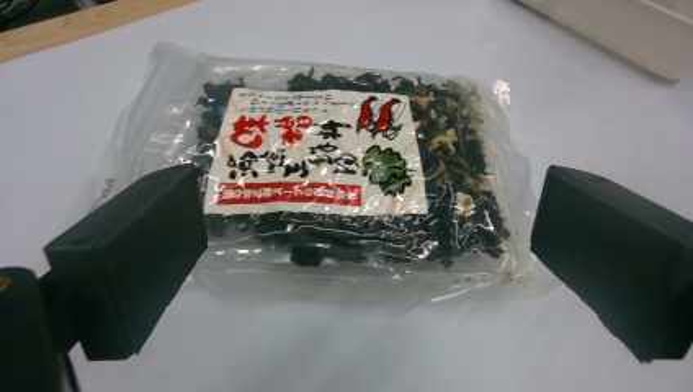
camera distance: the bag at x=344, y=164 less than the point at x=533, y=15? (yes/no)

yes

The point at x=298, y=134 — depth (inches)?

8.5 inches

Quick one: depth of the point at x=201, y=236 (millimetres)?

88 millimetres

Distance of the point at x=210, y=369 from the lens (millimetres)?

163 millimetres

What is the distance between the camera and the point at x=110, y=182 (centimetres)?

21.1 centimetres

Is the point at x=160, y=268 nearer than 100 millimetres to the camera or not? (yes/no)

yes

